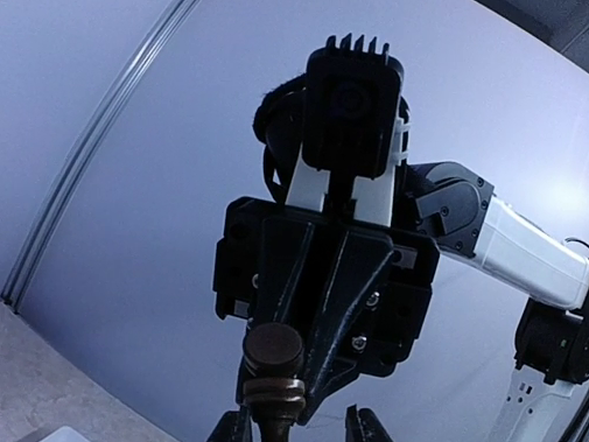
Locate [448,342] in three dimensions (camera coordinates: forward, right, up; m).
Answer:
(0.608, 0.246, -0.193)

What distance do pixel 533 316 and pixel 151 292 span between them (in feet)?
1.819

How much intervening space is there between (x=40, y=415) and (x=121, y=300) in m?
0.274

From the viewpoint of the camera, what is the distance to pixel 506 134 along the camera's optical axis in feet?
2.107

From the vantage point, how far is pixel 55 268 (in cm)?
65.6

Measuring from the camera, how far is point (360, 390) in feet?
1.995

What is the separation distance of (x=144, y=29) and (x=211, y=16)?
0.130m

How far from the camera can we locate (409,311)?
0.178 metres

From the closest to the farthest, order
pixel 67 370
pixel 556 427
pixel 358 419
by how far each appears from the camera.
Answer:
pixel 358 419 < pixel 67 370 < pixel 556 427

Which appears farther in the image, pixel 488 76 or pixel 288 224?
pixel 488 76

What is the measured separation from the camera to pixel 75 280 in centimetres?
65.1

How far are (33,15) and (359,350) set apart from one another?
549 mm

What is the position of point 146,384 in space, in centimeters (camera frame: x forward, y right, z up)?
(62.3, -24.8, -27.3)

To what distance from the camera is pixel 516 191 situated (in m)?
0.630

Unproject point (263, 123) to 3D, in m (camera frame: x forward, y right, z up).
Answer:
(0.251, -0.019, 0.061)

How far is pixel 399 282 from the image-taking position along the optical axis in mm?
179

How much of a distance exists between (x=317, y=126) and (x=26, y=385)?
50.9 centimetres

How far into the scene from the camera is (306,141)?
0.516 feet

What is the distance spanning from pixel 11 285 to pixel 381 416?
690 millimetres

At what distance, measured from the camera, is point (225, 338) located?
62.9cm

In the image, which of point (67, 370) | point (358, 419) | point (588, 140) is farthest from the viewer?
point (588, 140)

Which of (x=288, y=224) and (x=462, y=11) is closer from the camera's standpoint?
(x=288, y=224)

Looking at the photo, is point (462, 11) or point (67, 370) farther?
point (462, 11)
